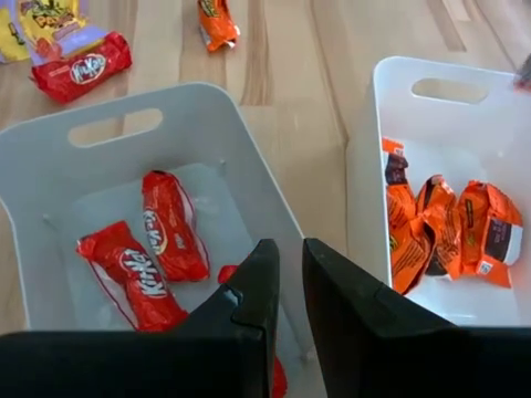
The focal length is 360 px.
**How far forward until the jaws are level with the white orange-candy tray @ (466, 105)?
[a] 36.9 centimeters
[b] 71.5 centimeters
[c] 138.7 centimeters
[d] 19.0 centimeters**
[d] 19.0 centimeters

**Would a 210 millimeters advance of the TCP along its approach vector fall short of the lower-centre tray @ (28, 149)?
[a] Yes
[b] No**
[b] No

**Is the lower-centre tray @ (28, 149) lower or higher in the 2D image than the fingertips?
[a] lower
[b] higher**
[b] higher

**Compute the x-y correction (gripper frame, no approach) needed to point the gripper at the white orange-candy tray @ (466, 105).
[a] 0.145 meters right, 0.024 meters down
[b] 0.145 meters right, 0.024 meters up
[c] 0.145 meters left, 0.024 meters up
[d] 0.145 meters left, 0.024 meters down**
[b] 0.145 meters right, 0.024 meters up

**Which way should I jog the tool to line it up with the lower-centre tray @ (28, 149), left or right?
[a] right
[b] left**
[b] left

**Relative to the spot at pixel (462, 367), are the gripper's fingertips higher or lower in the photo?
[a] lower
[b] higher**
[b] higher

